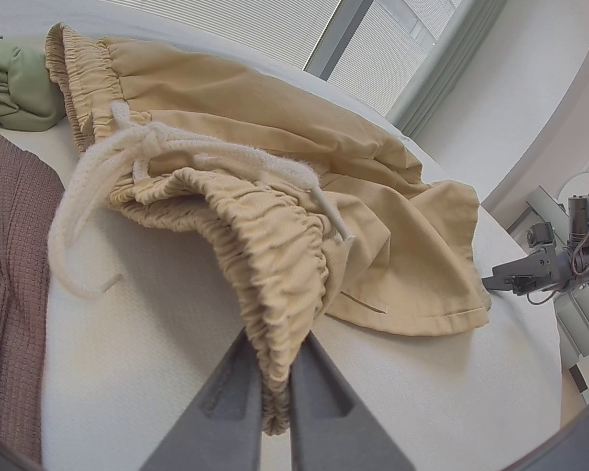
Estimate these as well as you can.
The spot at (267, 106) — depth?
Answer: About 132 mm.
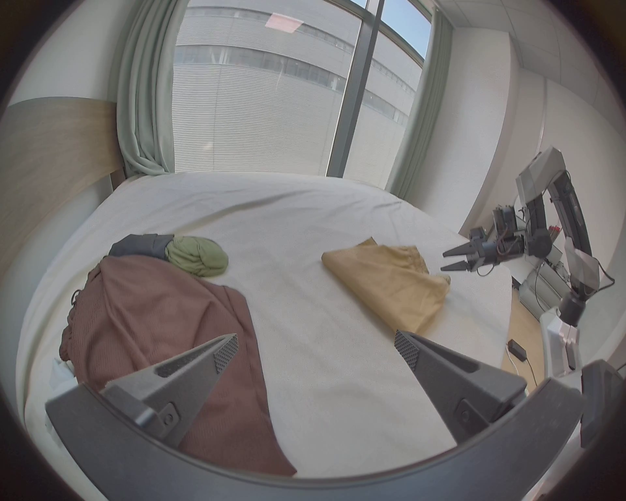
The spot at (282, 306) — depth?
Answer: About 279 mm.
